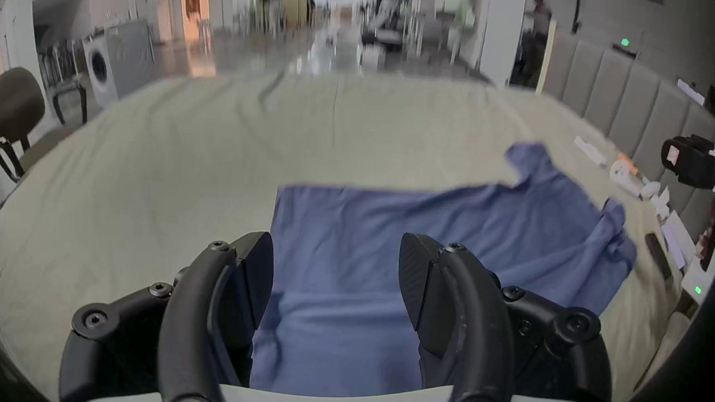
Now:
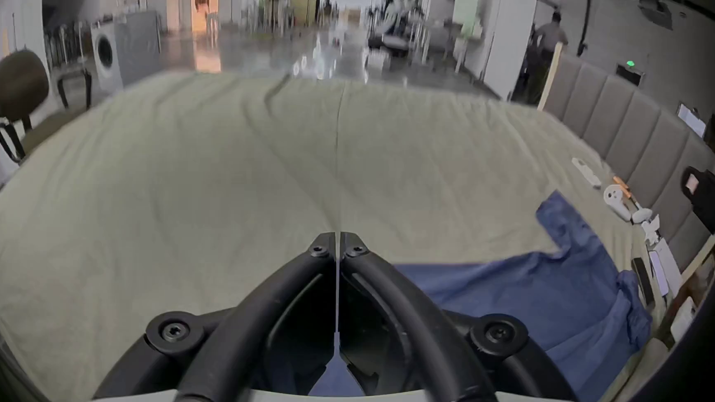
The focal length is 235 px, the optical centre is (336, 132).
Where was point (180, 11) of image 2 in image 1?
[172, 20]
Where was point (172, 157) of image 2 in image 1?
[167, 161]
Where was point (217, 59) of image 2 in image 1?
[212, 66]
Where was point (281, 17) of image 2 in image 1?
[272, 19]
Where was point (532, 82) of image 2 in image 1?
[528, 69]
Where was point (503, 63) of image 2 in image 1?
[497, 50]
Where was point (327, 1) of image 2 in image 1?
out of view
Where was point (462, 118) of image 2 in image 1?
[460, 104]
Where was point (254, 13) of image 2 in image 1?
[246, 17]
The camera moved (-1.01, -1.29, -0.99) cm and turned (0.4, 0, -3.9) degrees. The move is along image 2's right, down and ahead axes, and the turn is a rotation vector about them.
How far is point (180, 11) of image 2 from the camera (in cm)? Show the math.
Match in image 1: (172, 20)
Lens distortion: too large to triangulate
Depth ≈ 565.0 cm
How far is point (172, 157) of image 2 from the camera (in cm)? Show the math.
Match in image 1: (167, 161)
Lens distortion: too large to triangulate
Depth ≈ 39.8 cm
